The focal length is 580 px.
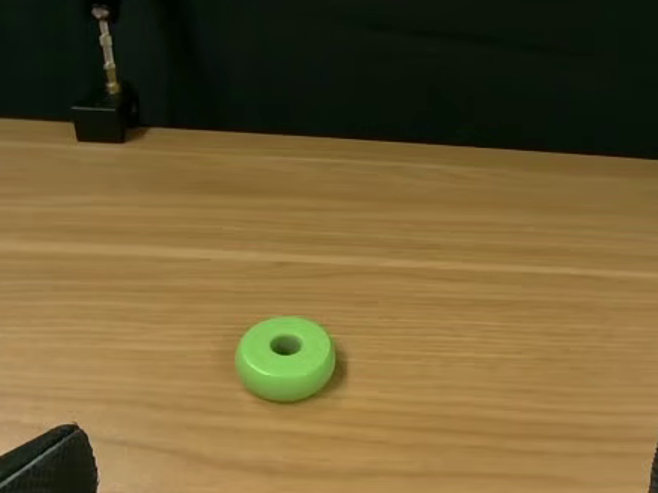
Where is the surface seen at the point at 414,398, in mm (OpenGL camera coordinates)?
(47, -82, -310)

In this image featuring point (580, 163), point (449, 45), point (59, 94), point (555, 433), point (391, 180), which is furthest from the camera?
point (59, 94)

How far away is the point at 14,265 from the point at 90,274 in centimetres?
5.3

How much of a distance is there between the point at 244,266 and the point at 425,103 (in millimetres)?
367

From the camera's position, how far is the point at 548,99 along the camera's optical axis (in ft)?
2.160

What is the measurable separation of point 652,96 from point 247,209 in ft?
1.605

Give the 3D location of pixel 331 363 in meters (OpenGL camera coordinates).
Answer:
(0.002, -0.063, -0.311)

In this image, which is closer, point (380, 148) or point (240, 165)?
point (240, 165)

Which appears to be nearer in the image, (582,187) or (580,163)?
(582,187)

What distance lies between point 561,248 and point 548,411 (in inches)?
7.04

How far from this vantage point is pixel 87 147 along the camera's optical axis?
1.863 feet

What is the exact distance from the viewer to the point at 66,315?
0.361 m

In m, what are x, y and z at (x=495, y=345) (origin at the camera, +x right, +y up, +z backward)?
(0.102, -0.061, -0.347)

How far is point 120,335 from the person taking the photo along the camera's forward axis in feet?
1.140

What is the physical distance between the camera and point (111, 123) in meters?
0.572

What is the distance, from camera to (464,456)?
279mm

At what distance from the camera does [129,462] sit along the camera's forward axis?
0.274 m

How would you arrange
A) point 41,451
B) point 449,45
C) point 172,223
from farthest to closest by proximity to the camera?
point 449,45 → point 172,223 → point 41,451

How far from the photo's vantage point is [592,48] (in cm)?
62.4

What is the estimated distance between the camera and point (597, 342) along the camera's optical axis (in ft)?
1.153

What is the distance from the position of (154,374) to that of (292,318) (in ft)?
0.262

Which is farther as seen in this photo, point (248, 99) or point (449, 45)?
point (248, 99)

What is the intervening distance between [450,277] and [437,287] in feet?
0.058
